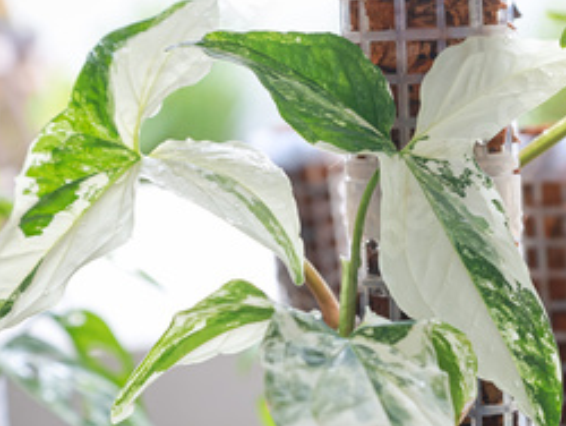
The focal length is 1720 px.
[INFO] the dark green leaf seen at 315,84 - width: 0.041 metres
[INFO] camera depth of the dark green leaf seen at 315,84: 0.690 metres
[INFO] the white variegated leaf seen at 469,275 observed depth: 0.684 metres
